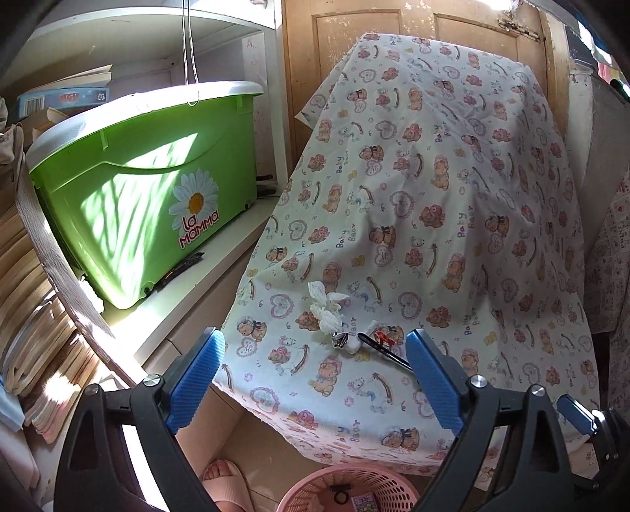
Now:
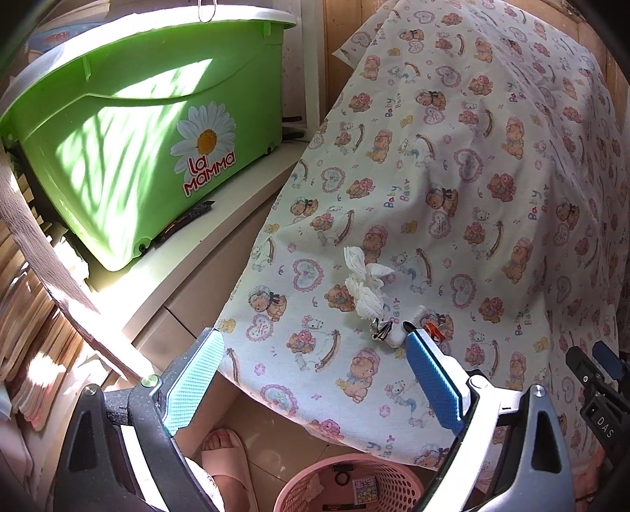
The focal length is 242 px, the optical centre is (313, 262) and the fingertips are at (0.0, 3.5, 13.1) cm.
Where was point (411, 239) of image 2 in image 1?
[361, 270]
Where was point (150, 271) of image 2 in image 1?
[155, 309]
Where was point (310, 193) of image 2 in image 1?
[280, 242]
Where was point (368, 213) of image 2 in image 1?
[324, 254]
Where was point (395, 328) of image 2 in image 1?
[352, 338]
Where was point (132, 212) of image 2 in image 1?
[140, 260]
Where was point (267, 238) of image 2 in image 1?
[249, 280]
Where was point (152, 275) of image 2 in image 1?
[156, 311]
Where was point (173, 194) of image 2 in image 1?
[171, 247]
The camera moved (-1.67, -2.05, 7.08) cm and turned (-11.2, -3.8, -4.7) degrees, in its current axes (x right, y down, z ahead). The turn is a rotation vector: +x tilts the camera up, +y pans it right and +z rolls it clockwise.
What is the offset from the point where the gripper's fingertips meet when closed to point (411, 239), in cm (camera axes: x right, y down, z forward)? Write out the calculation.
Same point in image 1: (361, 270)
Lens distortion: too large to triangulate
Depth by eye ~ 23.9 cm
Right of the camera ~ 10.4 cm
Down from the camera ~ -2.5 cm
From the fingertips = (right, down, depth) - fingertips = (10.4, -2.5, 23.9) - (0.0, 3.5, 13.1) = (10.4, -6.0, 10.8) cm
Is that point where the fingertips would close? no
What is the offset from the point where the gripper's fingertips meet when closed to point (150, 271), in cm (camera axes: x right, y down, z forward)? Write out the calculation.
Same point in image 1: (155, 309)
Lens distortion: too large to triangulate
Depth by eye ~ 24.3 cm
Right of the camera ~ -19.5 cm
Down from the camera ~ 1.1 cm
From the fingertips = (right, down, depth) - fingertips = (-19.5, 1.1, 24.3) - (0.0, 3.5, 13.1) = (-19.5, -2.4, 11.2) cm
Is that point where the fingertips would close? no
